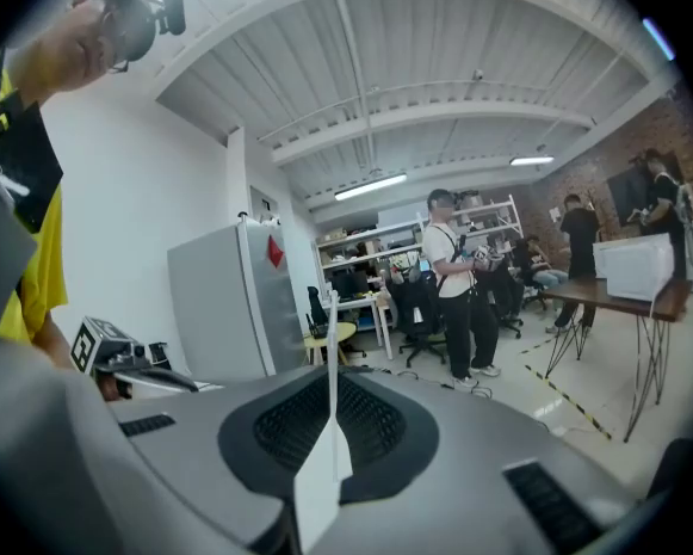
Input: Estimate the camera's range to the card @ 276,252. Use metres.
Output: 0.971 m
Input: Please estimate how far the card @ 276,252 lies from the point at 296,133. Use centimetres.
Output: 178.5 cm
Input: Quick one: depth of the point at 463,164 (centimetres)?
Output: 293.2 cm
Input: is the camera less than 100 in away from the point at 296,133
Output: yes
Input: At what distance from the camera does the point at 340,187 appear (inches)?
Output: 136.5 in
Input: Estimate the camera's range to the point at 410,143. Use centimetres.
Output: 236.0 cm
